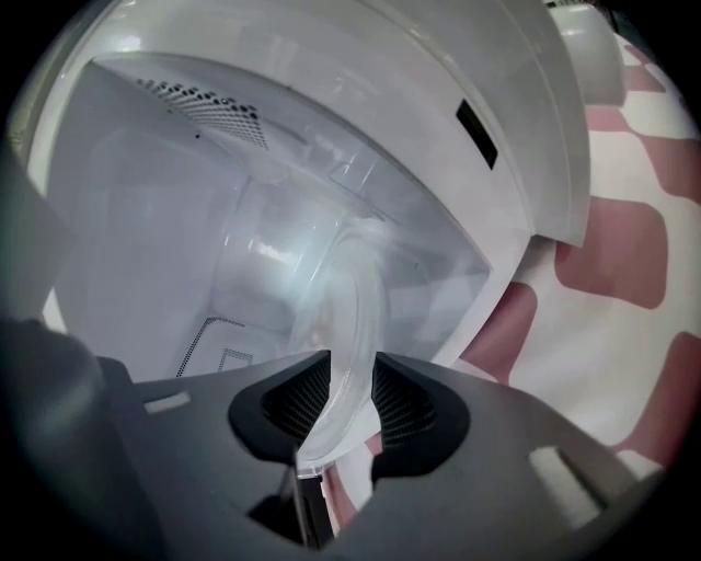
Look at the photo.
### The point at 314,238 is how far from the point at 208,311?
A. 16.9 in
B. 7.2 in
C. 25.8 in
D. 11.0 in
D

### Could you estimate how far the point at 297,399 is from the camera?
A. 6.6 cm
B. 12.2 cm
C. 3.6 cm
A

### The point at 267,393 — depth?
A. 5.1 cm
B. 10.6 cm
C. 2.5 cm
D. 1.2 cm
A

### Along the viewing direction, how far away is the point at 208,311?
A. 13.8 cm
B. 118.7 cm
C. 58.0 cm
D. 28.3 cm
D

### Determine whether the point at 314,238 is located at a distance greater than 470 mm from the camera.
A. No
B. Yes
A

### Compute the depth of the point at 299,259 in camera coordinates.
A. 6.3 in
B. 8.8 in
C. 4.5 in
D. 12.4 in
D

